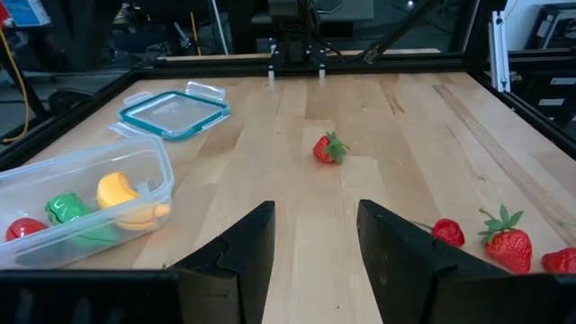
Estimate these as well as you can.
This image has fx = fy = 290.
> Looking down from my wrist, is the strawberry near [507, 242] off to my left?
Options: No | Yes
No
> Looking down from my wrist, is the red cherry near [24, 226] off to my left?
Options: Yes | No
Yes
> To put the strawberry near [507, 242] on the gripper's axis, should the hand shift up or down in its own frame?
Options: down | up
down
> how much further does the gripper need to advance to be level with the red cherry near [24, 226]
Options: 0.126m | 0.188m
0.126m
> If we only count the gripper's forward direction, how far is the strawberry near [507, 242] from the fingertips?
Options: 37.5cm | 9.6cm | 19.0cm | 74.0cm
9.6cm
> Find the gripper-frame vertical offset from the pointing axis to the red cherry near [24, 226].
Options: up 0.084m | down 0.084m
down 0.084m
